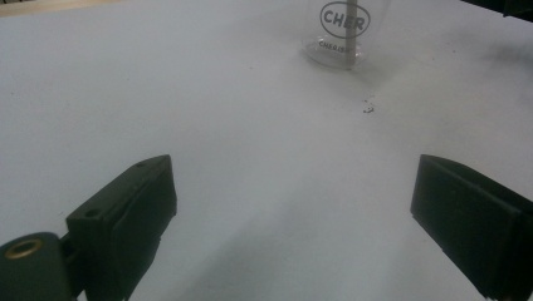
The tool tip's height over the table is 53 millimetres.
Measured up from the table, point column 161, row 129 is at 0 millimetres.
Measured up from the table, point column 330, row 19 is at 49 millimetres.
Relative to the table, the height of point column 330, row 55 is 18 millimetres.
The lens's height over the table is 140 millimetres.
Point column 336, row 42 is 32 millimetres above the table.
